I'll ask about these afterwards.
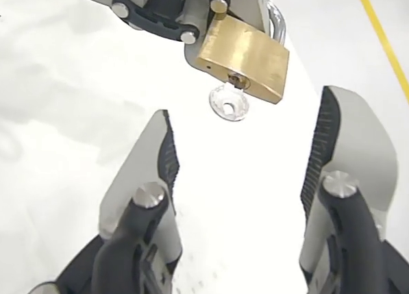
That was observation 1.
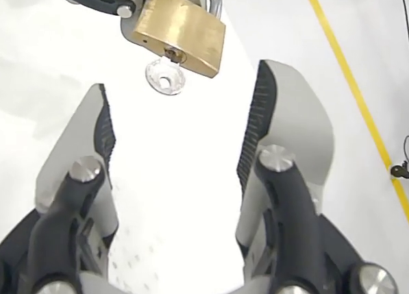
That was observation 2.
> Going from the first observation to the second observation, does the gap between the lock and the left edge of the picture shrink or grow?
Shrink.
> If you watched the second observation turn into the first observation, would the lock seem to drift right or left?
Right.
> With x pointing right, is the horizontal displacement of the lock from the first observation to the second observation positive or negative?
Negative.
